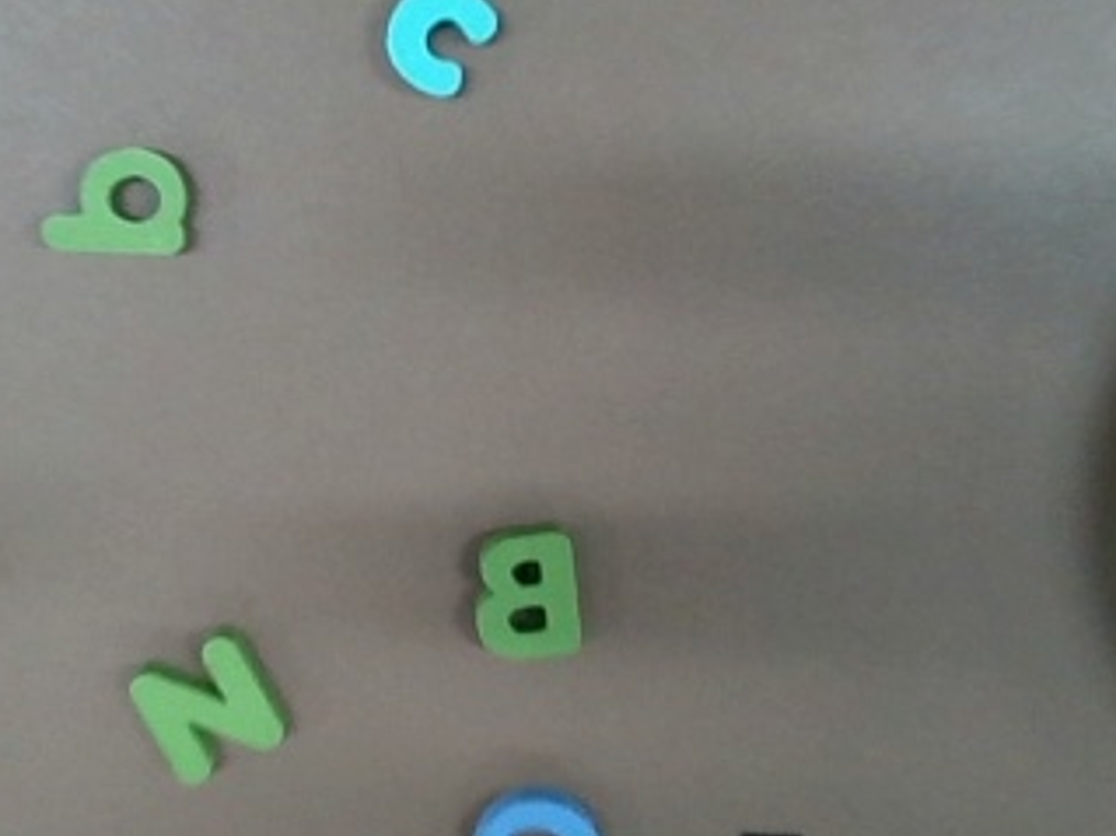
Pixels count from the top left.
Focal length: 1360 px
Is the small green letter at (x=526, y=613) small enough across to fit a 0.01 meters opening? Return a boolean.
false
